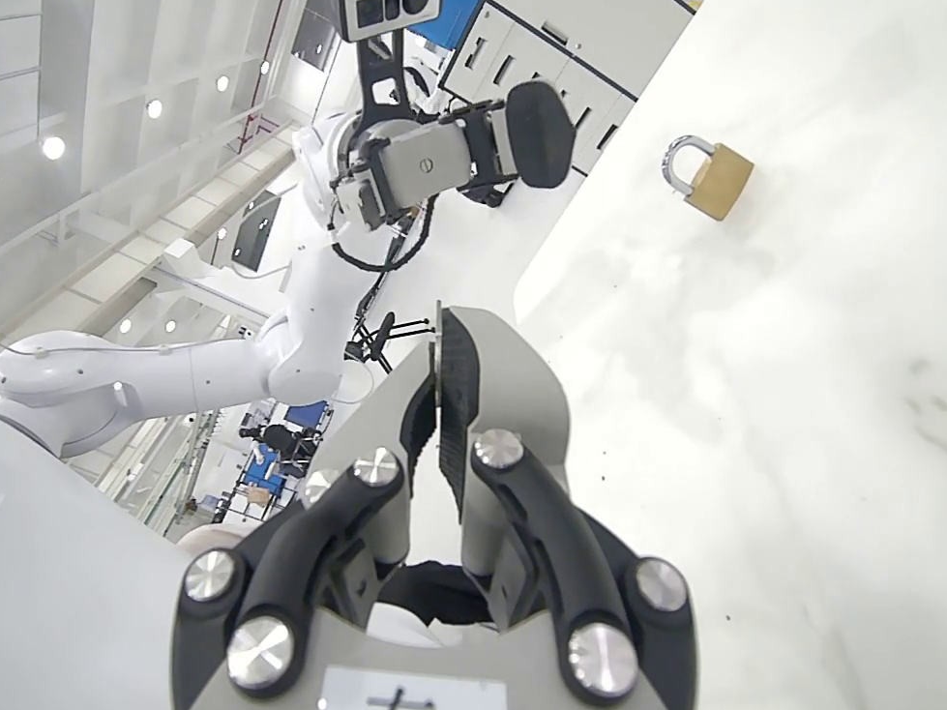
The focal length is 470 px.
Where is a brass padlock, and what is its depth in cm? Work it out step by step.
Pixel: (720, 181)
Opposite edges: (686, 199), (720, 144)
Span in pixels = √((720 - 686)² + (199 - 144)²) = 65 px
Real span ≈ 4.3 cm
Depth = focal length · real span / span in pixels = 470 · 4.3 / 65 = 31.1 cm
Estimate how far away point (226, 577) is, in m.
0.071
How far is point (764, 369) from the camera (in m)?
0.247
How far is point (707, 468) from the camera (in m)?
0.258
